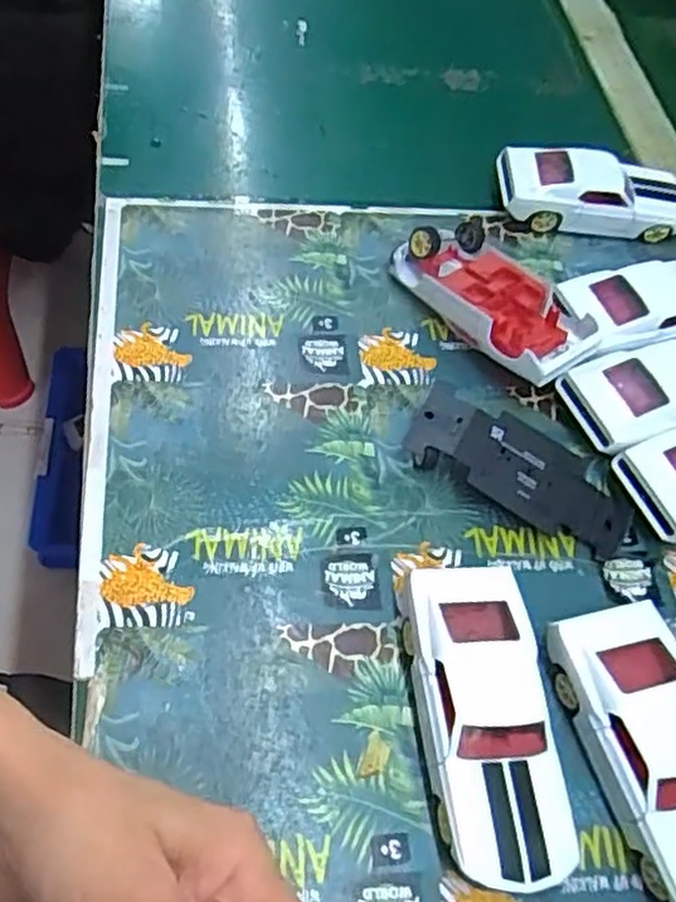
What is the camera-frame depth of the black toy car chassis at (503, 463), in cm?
39.1
